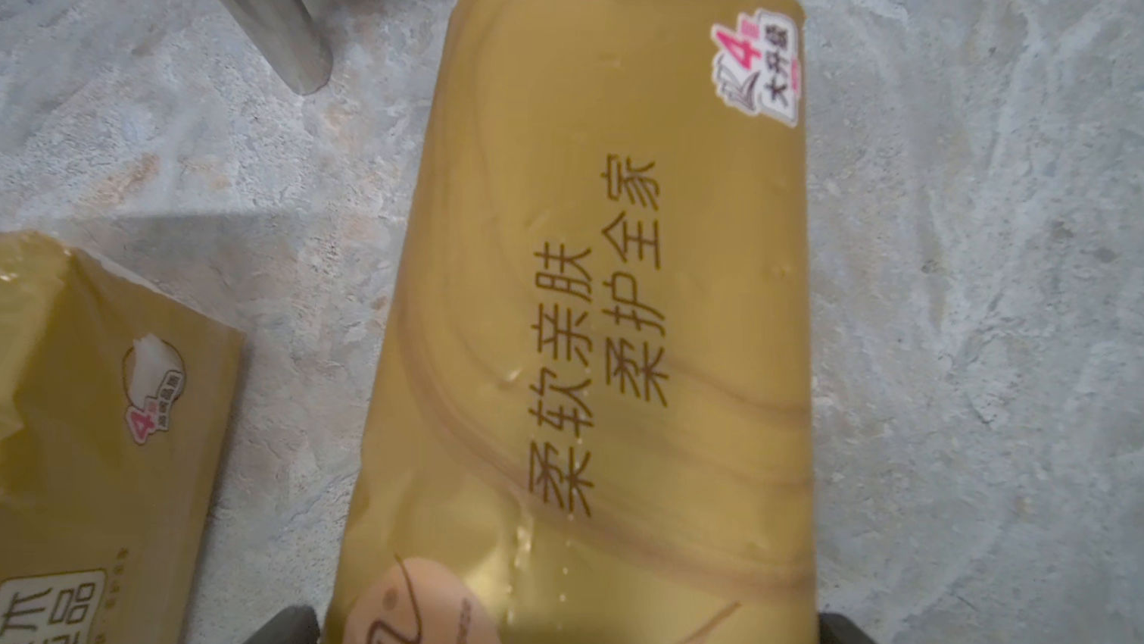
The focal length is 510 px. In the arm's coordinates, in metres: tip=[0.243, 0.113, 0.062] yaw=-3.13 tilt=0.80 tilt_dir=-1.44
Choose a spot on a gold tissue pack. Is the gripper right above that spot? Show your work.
Gold tissue pack: at (593, 332)
Spot straight below the gripper: (563, 629)
Gap right in the image ≈ 0.008 m
Gap up in the image ≈ 0.046 m
Image right, in the arm's axes = (cos(yaw), sin(yaw)) = (cos(-3.13), sin(-3.13)) = (-1.000, -0.012)
Image up, in the arm's axes = (-sin(yaw), cos(yaw)) = (0.012, -1.000)
Move = gap right · image right + gap up · image up = 0.008 · (-1.000, -0.012) + 0.046 · (0.012, -1.000) = (-0.007, -0.046) m
New position = tip + move = (0.243, 0.113) + (-0.007, -0.046) = (0.236, 0.067) m
Distance to move = √((-0.007)² + (-0.046)²) = 0.047 m
Lined up (within 0.02 m)? 0.047 ≥ 0.02, so no
